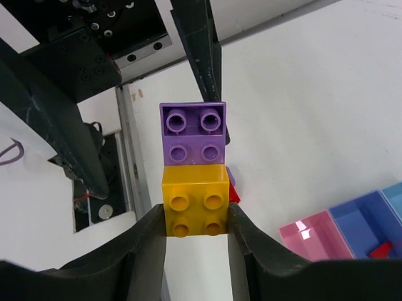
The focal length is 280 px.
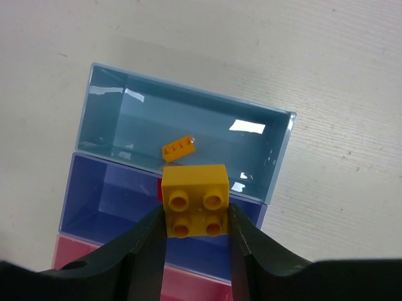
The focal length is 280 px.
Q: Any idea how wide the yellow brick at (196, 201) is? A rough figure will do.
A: 3 centimetres
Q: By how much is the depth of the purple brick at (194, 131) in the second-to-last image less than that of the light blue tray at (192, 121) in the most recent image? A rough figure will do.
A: 15 centimetres
